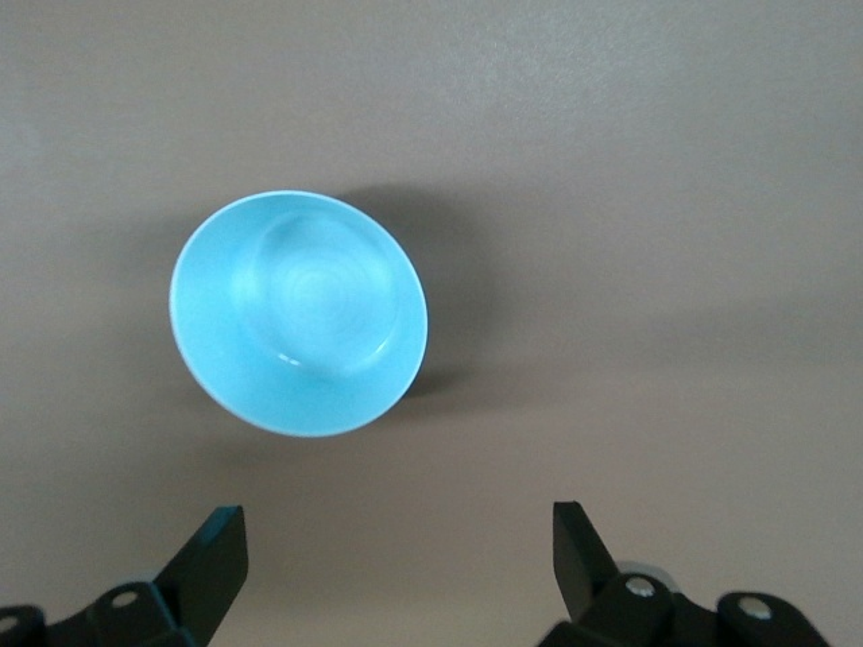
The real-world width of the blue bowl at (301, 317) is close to 12.5 cm.
